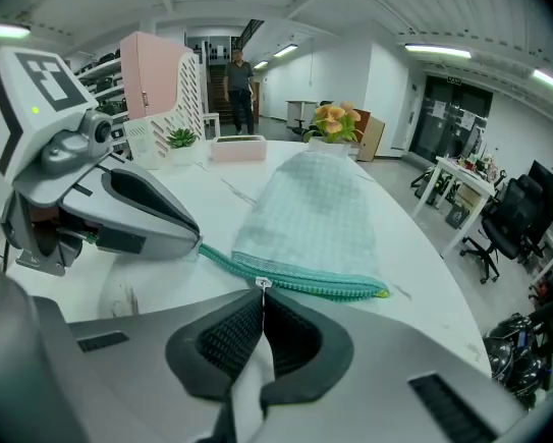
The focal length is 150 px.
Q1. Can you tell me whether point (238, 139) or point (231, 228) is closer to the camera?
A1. Point (231, 228)

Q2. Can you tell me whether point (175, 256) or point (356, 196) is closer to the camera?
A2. Point (175, 256)

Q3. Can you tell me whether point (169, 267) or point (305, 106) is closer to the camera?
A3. Point (169, 267)

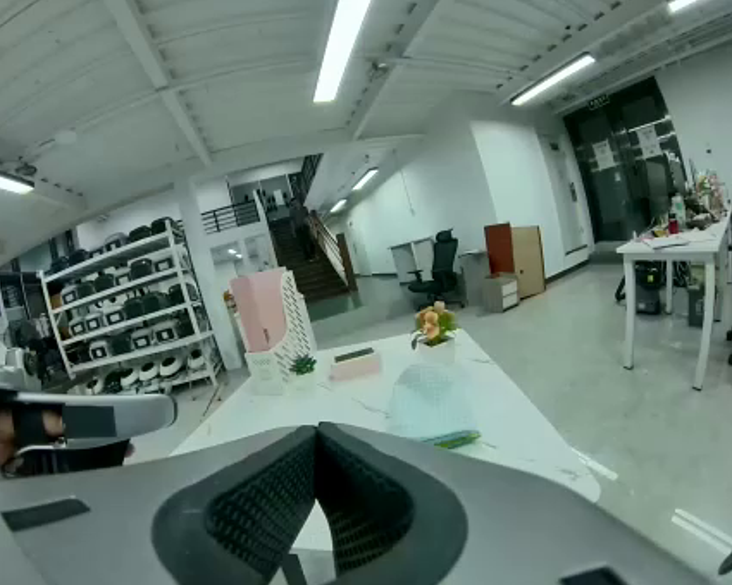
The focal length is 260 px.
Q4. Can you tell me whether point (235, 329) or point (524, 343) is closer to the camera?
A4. Point (524, 343)

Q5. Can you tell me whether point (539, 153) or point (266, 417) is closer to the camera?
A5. Point (266, 417)

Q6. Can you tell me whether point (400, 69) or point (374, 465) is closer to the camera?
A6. Point (374, 465)

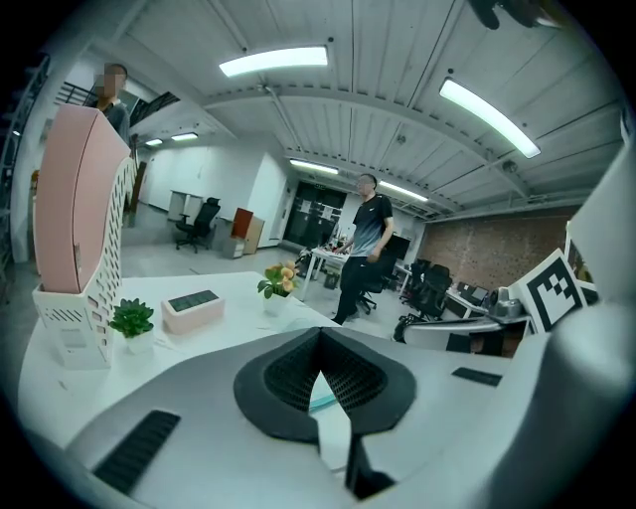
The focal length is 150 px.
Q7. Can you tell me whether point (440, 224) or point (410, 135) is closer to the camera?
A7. Point (410, 135)

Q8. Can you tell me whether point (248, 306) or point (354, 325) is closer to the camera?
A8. Point (248, 306)

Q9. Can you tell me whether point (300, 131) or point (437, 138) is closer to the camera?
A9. Point (437, 138)

